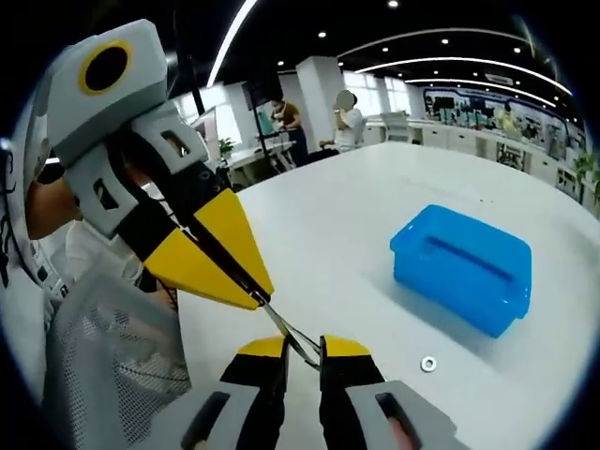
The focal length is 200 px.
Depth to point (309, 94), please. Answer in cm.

approx. 305.2 centimeters

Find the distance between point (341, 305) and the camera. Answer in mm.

approx. 209 millimeters

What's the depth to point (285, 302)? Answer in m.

approx. 0.231 meters

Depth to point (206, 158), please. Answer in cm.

approx. 8.2 centimeters

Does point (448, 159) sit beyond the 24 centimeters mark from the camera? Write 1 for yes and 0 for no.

1

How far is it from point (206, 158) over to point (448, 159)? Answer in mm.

approx. 819 millimeters

